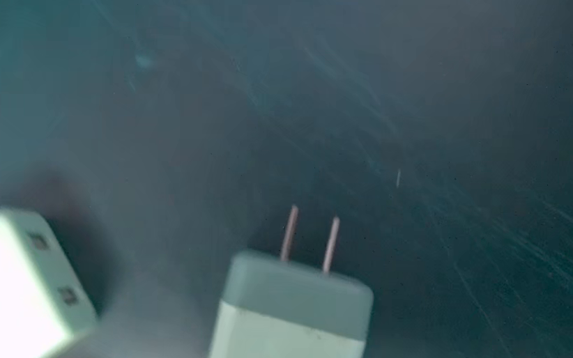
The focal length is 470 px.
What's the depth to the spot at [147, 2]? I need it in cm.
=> 16.7
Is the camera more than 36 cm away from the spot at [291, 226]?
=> no
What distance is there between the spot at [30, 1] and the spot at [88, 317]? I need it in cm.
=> 10.4
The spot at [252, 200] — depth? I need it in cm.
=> 15.7
